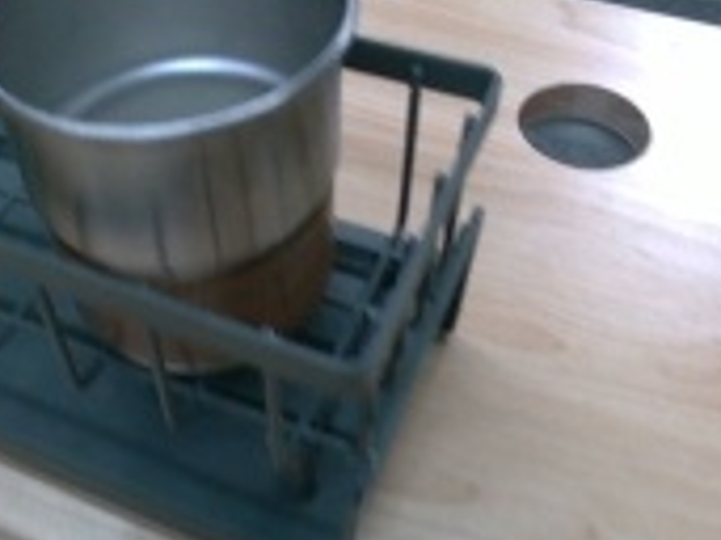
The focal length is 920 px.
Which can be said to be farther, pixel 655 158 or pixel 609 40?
pixel 609 40

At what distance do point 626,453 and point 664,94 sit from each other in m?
0.165

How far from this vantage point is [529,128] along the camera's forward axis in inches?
14.78

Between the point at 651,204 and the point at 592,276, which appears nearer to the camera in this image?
the point at 592,276

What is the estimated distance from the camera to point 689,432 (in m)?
0.272

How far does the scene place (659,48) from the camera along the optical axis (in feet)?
1.276

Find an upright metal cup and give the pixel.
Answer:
(162, 120)

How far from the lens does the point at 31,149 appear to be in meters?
0.166

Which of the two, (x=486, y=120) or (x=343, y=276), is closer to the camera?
(x=486, y=120)

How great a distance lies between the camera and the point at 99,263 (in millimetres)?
187

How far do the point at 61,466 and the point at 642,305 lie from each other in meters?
0.185

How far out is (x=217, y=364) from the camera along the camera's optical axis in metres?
0.217

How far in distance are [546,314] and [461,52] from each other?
0.450ft

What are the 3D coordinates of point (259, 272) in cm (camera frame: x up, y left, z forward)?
(0.0, 2.2, 19.4)

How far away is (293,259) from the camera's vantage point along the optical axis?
0.199m

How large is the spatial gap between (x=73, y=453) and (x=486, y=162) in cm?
18.1

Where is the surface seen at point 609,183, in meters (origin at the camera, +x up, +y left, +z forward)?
(0.031, -0.088, 0.336)

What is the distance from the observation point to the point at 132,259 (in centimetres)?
18.1
